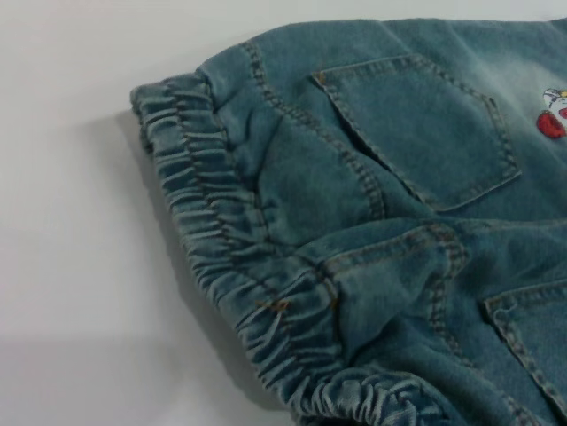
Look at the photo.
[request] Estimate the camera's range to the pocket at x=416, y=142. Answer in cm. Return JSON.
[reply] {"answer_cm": 39.3}
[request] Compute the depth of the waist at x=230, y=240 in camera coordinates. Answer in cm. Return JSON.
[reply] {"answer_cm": 29.1}
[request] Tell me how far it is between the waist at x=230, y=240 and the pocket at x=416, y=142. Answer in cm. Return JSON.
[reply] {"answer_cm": 17.5}
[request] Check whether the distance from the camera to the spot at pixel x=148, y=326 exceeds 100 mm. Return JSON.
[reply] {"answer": true}
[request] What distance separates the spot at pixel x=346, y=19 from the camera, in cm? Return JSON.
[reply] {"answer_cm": 46.0}
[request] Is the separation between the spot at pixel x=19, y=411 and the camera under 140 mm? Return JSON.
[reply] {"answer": false}
